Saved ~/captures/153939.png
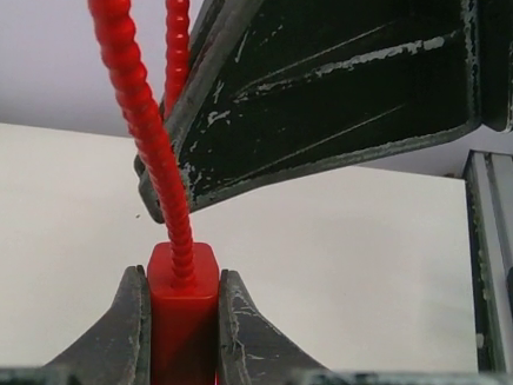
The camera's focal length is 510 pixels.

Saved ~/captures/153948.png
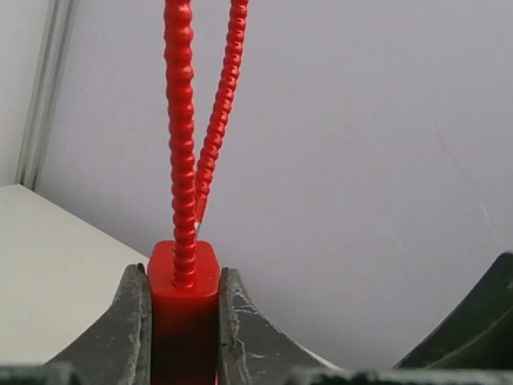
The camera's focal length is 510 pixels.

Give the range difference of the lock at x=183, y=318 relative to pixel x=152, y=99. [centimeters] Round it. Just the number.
-63
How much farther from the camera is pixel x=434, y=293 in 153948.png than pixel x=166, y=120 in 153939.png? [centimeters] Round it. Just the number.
53
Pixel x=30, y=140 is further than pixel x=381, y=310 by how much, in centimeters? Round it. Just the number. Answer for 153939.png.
25
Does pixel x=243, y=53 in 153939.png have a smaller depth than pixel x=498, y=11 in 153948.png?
yes
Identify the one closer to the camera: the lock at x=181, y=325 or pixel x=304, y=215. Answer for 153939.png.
lock at x=181, y=325
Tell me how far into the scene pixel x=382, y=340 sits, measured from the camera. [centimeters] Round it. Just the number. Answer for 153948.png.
68
